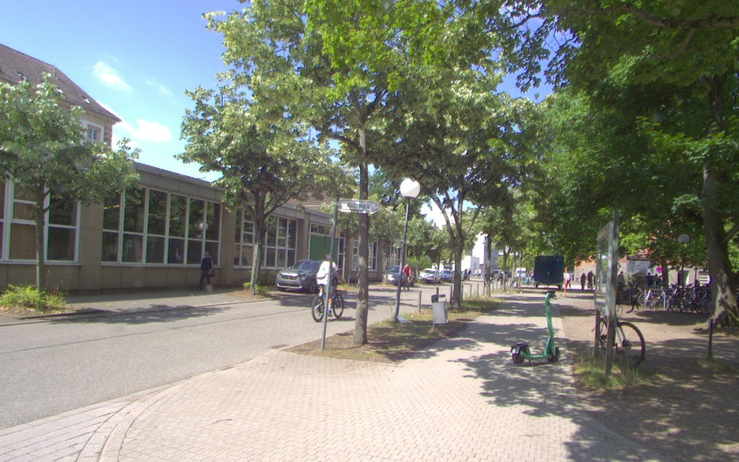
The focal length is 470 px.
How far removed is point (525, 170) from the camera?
16.4 meters

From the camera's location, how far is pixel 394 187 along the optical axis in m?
72.8

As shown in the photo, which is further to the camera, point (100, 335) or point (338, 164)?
point (338, 164)

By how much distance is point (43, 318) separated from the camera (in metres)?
10.7

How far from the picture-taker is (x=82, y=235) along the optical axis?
1634 cm

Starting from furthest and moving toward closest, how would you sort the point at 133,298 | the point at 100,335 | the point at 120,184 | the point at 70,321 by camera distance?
the point at 133,298
the point at 120,184
the point at 70,321
the point at 100,335

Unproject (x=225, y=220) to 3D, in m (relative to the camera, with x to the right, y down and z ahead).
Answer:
(-7.24, -0.49, 23.55)

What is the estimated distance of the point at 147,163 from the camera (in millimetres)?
18261

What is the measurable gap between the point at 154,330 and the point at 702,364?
10.3 m

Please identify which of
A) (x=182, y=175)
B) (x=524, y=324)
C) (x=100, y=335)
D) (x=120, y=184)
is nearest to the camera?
(x=100, y=335)

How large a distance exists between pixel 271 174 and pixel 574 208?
53.4ft

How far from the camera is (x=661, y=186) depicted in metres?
13.3

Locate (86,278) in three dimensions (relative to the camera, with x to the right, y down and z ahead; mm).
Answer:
(-9845, 1593, 16120)

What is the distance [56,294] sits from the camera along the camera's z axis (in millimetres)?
12594

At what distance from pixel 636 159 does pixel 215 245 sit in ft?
60.4

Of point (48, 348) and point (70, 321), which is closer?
point (48, 348)

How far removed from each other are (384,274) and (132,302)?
25503 millimetres

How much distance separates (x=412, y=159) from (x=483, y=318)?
7.48 metres

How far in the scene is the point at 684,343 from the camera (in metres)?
10.7

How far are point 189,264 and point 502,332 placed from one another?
49.6 ft

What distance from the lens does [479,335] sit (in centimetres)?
1114

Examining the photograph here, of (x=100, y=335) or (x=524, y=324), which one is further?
(x=524, y=324)

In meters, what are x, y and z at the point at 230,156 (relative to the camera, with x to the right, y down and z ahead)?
(-4.57, -2.34, 15.56)
